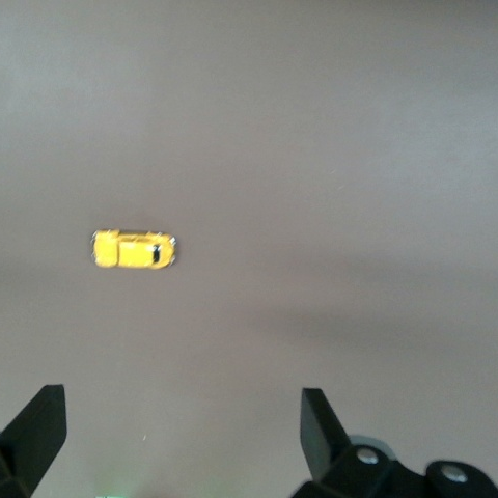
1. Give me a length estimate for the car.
10.9 cm
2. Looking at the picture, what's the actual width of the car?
4.8 cm
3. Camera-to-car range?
51.7 cm
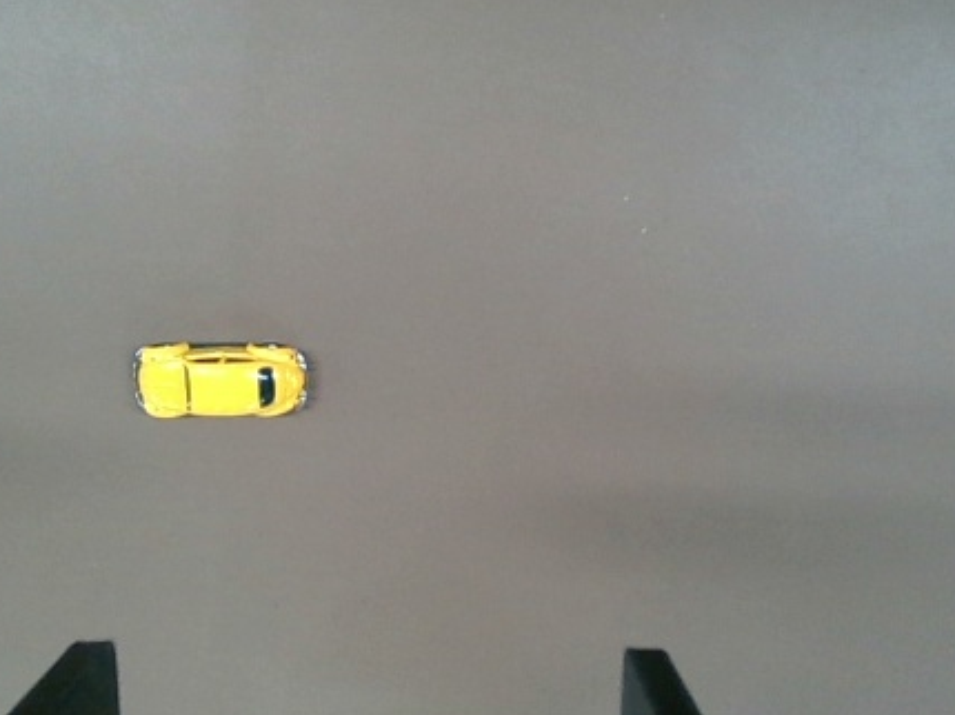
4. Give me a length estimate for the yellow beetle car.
10.7 cm
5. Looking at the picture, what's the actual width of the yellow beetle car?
4.5 cm
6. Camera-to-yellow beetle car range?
53.2 cm
